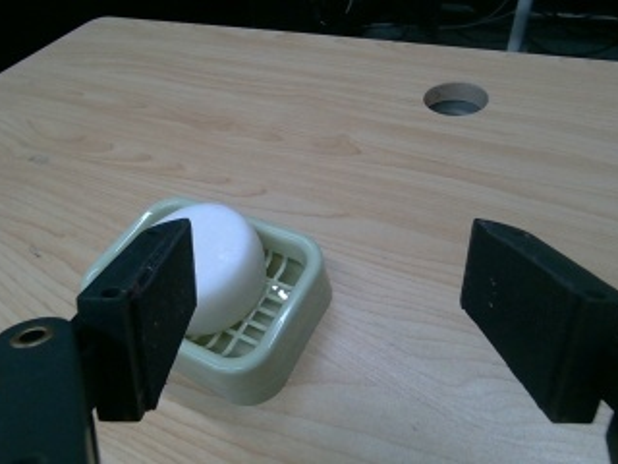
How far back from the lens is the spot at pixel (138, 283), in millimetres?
Roughly 71 millimetres.
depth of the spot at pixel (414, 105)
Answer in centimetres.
About 34.8 centimetres from the camera.
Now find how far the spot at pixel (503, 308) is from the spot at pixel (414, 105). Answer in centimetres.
~29.2 centimetres
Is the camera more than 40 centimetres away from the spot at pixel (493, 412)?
No
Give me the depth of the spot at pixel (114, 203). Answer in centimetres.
That's 31.6 centimetres.
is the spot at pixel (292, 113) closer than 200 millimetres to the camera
No
